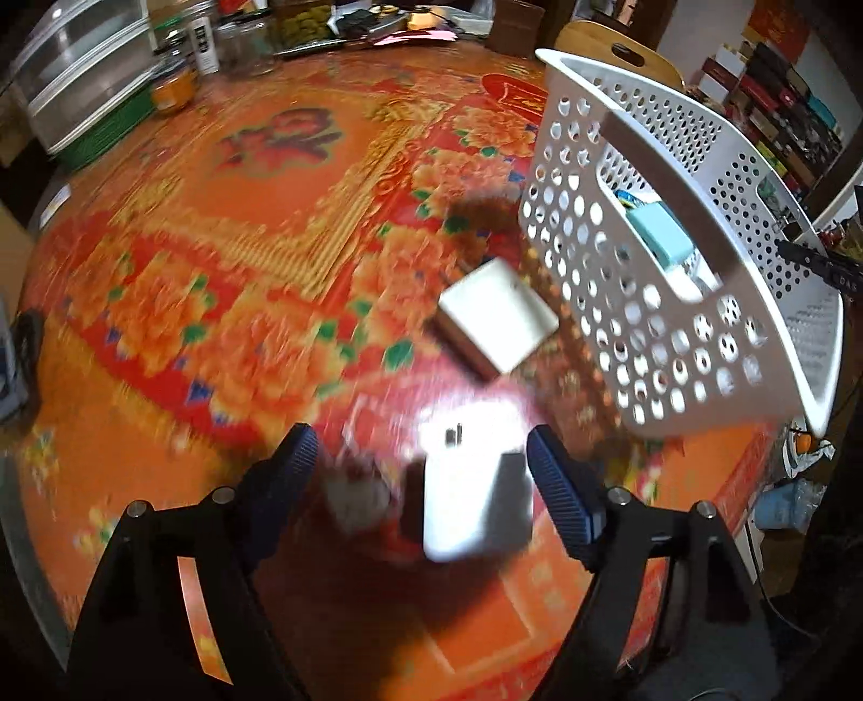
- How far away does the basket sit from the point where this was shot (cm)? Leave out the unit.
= 14.3
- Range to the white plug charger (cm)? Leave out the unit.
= 12.0
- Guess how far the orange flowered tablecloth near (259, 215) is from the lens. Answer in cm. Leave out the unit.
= 21.1
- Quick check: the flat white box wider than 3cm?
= Yes.
